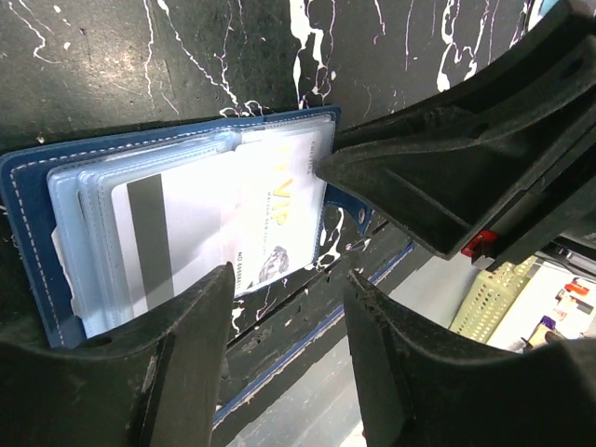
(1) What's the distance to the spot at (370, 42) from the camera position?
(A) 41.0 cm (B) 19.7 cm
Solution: B
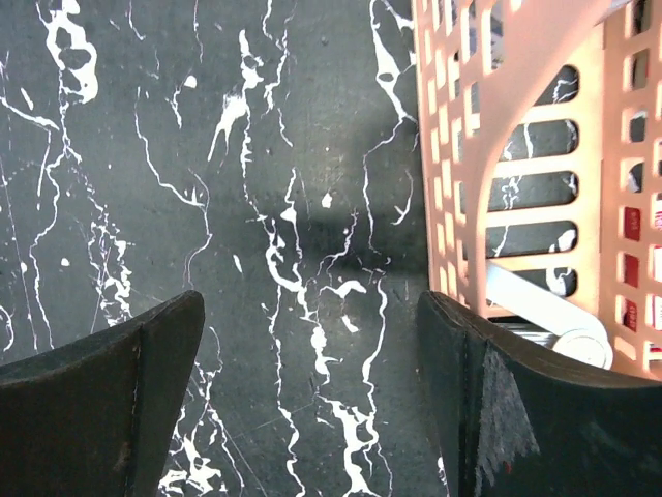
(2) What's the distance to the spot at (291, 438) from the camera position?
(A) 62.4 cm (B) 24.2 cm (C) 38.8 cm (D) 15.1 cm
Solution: B
